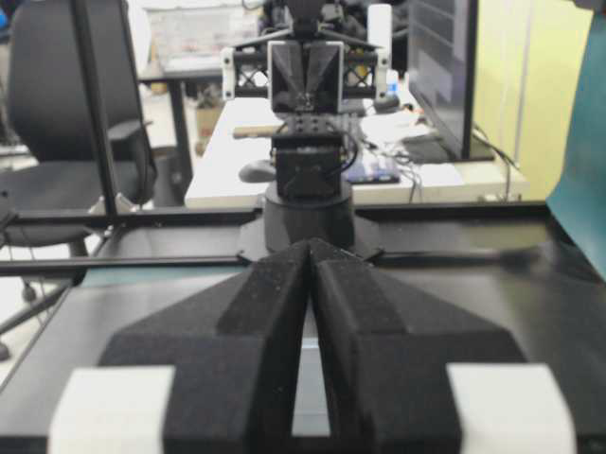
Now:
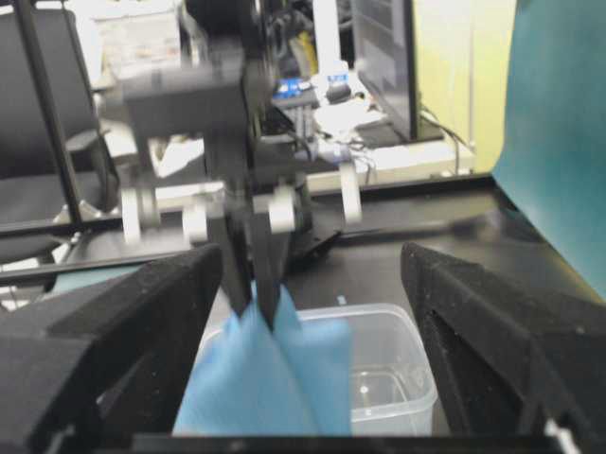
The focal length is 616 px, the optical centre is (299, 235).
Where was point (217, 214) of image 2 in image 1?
moved
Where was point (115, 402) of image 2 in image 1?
on the gripper
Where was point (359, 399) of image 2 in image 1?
hidden
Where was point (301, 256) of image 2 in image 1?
hidden
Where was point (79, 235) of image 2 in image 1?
[112, 228]
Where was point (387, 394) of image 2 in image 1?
hidden
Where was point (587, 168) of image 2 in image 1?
out of view
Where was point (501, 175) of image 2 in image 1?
[557, 205]
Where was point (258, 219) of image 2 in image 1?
moved
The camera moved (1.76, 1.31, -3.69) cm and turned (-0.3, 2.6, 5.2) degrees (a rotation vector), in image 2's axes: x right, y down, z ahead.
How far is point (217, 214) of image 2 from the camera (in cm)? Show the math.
In image 1: it moved, so can't triangulate
Estimated depth ≈ 32.9 cm
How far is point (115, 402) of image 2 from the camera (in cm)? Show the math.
In image 1: it moves with the camera, so can't triangulate
Estimated depth ≈ 11.7 cm
